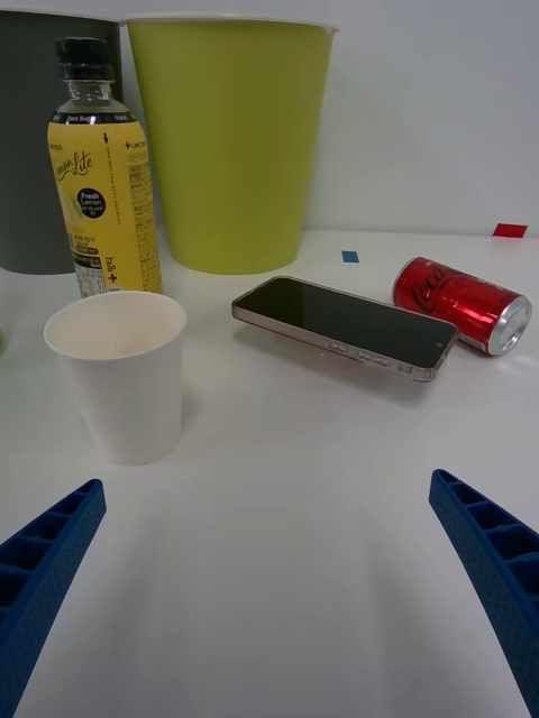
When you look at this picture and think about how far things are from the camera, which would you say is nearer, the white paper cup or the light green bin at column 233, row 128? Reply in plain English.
The white paper cup is the nearer one.

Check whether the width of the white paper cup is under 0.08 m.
yep

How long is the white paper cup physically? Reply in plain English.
About 0.099 m.

